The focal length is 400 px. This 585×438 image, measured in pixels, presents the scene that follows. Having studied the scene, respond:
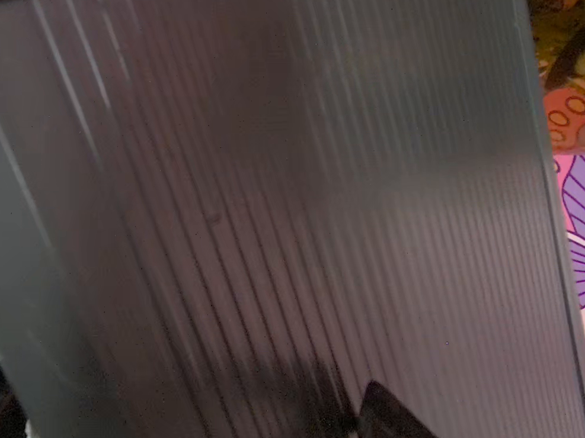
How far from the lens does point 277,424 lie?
3.47 inches

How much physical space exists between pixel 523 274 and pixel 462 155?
2.50 inches

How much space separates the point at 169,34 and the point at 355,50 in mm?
56

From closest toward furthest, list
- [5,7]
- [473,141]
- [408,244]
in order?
[5,7] → [408,244] → [473,141]

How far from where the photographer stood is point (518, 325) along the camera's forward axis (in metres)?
0.18

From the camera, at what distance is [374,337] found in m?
0.11

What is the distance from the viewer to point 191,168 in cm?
7.0

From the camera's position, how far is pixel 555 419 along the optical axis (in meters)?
0.21

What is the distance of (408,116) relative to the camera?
4.97 inches

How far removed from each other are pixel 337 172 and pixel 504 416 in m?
0.12

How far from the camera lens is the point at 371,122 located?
0.368 feet

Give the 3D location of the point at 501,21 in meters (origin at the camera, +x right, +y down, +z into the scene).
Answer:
(0.077, -0.072, 0.171)

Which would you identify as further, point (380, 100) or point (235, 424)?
point (380, 100)

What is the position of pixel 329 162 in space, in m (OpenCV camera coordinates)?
(0.008, -0.013, 0.099)

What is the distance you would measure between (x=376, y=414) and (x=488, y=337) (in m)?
0.08

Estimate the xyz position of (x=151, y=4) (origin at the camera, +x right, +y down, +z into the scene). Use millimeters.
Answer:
(-24, -35, 62)

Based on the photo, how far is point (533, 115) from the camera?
19.3 centimetres

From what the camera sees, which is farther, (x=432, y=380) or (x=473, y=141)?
(x=473, y=141)

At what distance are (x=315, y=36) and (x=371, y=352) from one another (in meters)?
0.07

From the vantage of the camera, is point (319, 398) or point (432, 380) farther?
point (432, 380)

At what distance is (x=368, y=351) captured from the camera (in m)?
0.11

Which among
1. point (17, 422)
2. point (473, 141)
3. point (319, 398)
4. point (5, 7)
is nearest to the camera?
point (5, 7)

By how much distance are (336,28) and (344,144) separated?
0.03m
